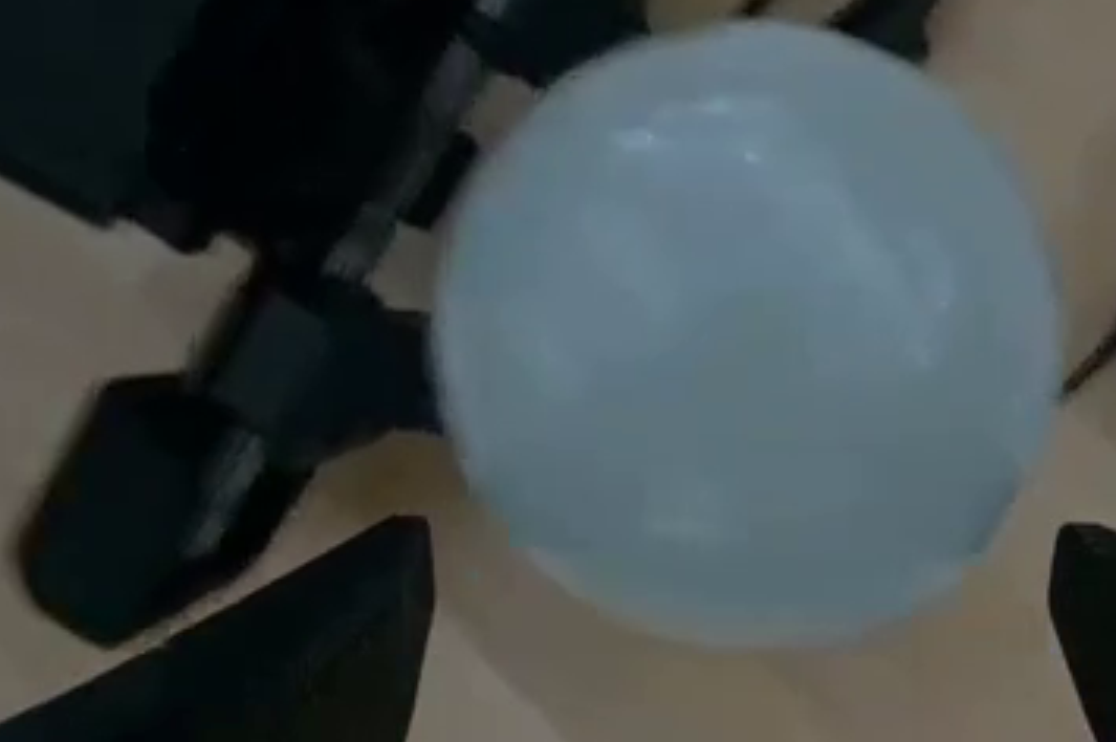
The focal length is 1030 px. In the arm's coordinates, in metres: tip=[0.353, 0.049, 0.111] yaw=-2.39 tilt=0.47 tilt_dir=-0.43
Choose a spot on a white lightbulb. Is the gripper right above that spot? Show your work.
White lightbulb: at (818, 363)
Spot straight below the gripper: (753, 544)
Error right in the picture ~ 0.008 m
Error up in the picture ~ 0.017 m
Picture right, in the arm's axes = (cos(yaw), sin(yaw)) = (cos(-2.39), sin(-2.39)) = (-0.731, -0.683)
Picture up, in the arm's axes = (-sin(yaw), cos(yaw)) = (0.683, -0.731)
Move = error right * picture right + error up * picture up = 0.008 * (-0.731, -0.683) + 0.017 * (0.683, -0.731) = (0.006, -0.018) m
Target = tip + move = (0.353, 0.049) + (0.006, -0.018) = (0.359, 0.031) m
Distance to move = sqrt(0.006**2 + (-0.018)**2) = 0.019 m
Lined up (within 0.02 m)? 0.019 < 0.02, so yes
